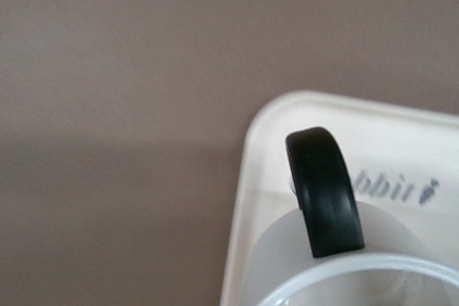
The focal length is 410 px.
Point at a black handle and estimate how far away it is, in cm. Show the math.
Pixel: (322, 191)
Edge pixels: (308, 129), (339, 253)
Apparent size = √((339 - 308)² + (253 - 129)²) = 128 px
Real size ≈ 3.9 cm
Depth = focal length · real size / apparent size = 410 · 3.9 / 128 = 12.5 cm
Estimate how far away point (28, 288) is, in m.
0.274
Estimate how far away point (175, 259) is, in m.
0.265
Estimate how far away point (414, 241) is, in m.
0.226
